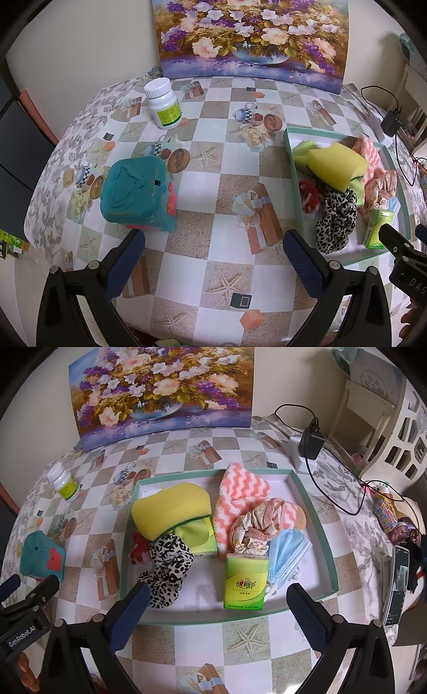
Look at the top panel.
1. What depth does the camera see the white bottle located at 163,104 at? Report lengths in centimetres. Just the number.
26.6
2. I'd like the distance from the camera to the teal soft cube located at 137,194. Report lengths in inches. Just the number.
6.2
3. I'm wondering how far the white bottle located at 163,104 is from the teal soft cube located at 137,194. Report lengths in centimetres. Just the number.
19.0
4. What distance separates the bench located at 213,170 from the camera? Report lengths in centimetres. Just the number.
26.4
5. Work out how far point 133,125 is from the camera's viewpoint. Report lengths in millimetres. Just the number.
348
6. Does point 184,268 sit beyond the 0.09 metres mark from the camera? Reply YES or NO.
YES
